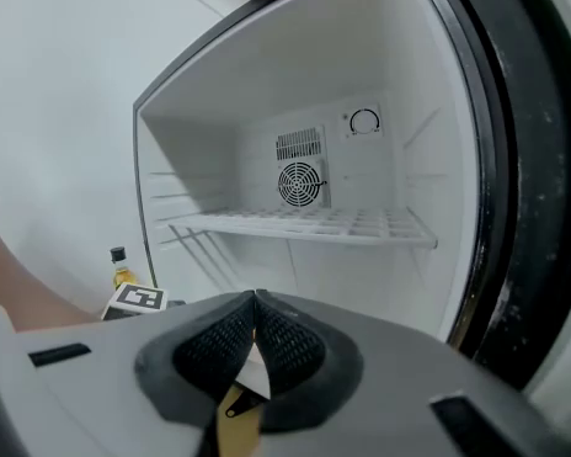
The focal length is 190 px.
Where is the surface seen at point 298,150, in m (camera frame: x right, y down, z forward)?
(0.025, -0.135, 0.308)

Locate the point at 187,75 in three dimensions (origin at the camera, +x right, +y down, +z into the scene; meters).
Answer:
(-0.107, -0.171, 0.148)

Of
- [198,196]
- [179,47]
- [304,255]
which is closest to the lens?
[198,196]

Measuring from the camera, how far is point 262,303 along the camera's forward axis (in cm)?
10.3

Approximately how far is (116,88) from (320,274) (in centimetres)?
74.7

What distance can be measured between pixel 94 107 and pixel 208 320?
634mm

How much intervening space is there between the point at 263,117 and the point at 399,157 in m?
0.240

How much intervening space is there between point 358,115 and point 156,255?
39.6 centimetres

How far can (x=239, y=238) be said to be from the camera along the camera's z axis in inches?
17.07

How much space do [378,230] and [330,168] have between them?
0.554 ft

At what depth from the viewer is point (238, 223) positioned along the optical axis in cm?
22.7

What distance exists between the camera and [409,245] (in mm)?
129

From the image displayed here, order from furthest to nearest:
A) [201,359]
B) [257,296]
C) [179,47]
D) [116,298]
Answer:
1. [179,47]
2. [116,298]
3. [257,296]
4. [201,359]

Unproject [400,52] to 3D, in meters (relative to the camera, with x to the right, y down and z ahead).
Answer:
(0.107, -0.143, 0.106)

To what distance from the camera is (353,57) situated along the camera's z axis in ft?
0.484

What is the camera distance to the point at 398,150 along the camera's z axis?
234 mm

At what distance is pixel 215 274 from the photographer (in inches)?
15.09

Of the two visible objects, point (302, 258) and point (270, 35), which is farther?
point (302, 258)

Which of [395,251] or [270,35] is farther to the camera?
[395,251]

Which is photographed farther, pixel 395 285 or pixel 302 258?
pixel 302 258

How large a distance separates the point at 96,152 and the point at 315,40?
57.7cm

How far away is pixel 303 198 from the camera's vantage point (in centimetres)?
31.9

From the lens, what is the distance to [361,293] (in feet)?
1.065
